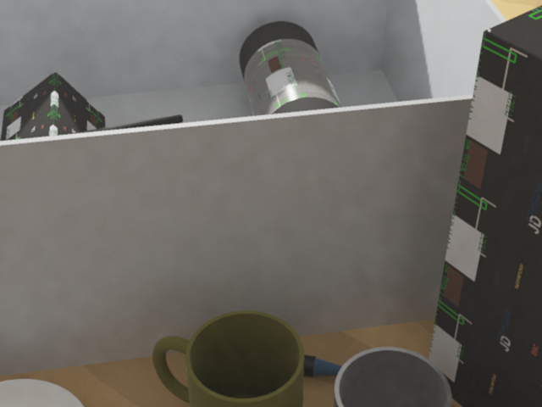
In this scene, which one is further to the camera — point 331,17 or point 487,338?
point 331,17

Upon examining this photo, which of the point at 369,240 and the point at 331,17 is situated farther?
the point at 331,17

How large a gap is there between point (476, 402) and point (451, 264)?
117 mm

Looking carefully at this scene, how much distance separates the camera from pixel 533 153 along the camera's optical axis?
50.4 cm

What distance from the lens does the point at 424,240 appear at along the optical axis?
67.8cm

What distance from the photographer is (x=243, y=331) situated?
2.061 feet

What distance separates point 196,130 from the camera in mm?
577

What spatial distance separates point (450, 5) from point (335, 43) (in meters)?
0.24

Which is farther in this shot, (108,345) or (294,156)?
(108,345)

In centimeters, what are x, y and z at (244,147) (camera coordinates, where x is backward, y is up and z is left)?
(-59.2, 3.8, 1.8)

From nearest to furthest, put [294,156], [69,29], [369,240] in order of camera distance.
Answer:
[294,156], [369,240], [69,29]

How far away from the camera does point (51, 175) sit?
22.83 inches

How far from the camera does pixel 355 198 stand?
2.094ft

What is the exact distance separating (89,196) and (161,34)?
41.3 centimetres

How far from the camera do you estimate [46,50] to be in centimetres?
95.5

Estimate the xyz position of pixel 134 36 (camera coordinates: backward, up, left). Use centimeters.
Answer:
(-96.3, 18.4, 15.1)

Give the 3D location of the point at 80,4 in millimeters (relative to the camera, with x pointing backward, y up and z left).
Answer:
(-929, 211, 202)

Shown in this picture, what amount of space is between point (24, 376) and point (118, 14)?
424 mm

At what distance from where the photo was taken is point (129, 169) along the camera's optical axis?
1.928 feet

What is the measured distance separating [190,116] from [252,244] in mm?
353

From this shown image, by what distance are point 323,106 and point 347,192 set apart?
0.702 feet

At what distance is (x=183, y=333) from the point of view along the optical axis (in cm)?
69.8

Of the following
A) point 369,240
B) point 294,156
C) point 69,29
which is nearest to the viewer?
point 294,156
